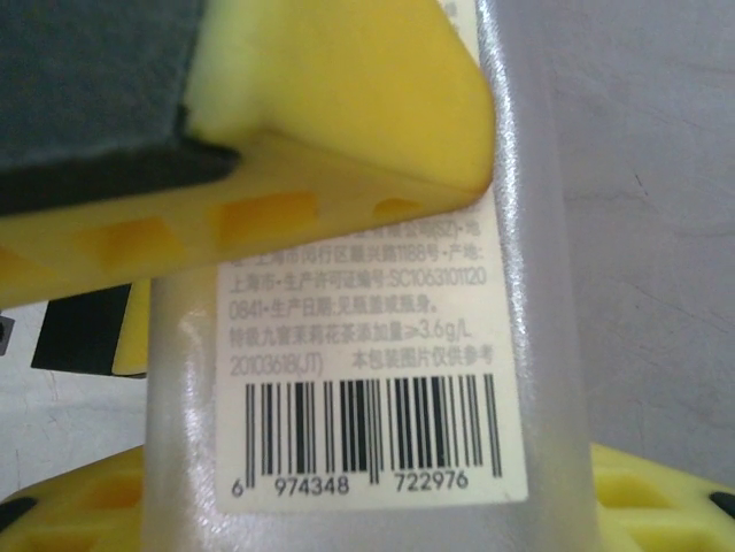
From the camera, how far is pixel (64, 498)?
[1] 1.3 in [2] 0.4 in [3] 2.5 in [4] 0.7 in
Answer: [3]
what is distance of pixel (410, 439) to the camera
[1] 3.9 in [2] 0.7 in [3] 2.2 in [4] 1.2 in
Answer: [3]
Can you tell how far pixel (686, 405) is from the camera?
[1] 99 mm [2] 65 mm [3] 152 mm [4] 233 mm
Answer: [4]
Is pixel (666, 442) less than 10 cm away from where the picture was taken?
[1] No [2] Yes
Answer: [1]
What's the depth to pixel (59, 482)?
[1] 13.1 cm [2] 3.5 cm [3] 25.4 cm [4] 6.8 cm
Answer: [4]
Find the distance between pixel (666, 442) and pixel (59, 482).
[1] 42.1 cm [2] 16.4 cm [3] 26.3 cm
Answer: [3]
